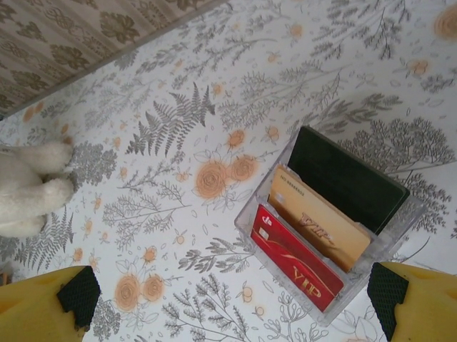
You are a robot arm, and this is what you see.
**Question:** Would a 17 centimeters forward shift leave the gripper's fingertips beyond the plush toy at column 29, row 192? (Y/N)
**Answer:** N.

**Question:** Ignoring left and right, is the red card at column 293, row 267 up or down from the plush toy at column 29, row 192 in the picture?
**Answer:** down

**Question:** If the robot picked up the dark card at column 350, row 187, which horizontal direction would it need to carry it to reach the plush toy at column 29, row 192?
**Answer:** left

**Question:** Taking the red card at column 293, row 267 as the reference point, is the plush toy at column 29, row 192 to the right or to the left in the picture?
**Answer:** left

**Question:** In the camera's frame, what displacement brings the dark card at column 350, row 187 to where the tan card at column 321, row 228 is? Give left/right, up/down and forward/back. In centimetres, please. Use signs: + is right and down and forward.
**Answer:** (-1.6, +3.2, +1.4)

